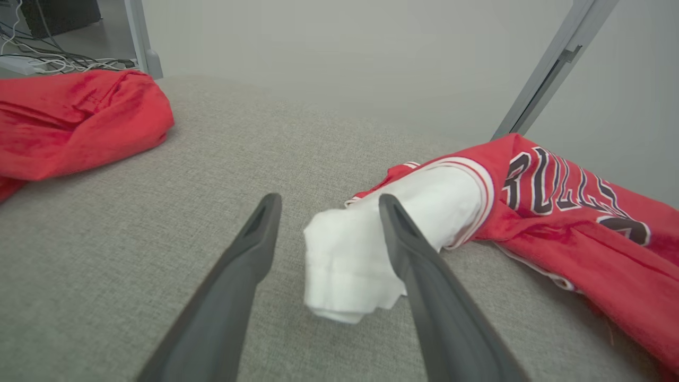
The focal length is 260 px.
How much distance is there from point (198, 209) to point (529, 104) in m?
0.707

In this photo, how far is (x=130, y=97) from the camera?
226mm

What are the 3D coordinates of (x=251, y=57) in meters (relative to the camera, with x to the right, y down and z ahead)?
(-0.227, -0.332, 0.677)

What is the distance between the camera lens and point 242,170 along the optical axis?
0.225 m

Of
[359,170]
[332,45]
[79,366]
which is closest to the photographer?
[79,366]

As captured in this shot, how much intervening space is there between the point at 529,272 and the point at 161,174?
11.57 inches

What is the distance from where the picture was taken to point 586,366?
0.473 ft

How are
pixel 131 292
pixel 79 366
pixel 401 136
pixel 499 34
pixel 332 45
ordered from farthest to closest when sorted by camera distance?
pixel 332 45
pixel 499 34
pixel 401 136
pixel 131 292
pixel 79 366

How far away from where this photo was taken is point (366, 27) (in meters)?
0.564

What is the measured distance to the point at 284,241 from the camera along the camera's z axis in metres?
0.175

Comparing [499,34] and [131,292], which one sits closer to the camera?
[131,292]

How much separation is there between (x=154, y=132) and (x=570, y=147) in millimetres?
804

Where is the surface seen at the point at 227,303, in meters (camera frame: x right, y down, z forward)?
(-0.027, 0.030, 0.063)

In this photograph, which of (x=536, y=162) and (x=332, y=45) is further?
(x=332, y=45)

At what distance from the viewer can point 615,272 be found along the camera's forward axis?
0.165 m

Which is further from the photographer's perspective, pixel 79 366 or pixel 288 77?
pixel 288 77

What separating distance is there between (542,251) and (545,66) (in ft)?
1.735

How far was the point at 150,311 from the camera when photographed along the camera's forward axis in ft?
0.440

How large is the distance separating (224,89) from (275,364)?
0.339 m

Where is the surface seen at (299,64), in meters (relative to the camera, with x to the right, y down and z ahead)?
(-0.096, -0.300, 0.652)

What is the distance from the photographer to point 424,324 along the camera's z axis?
0.066 meters

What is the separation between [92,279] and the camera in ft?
0.463

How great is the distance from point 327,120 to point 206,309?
292 millimetres
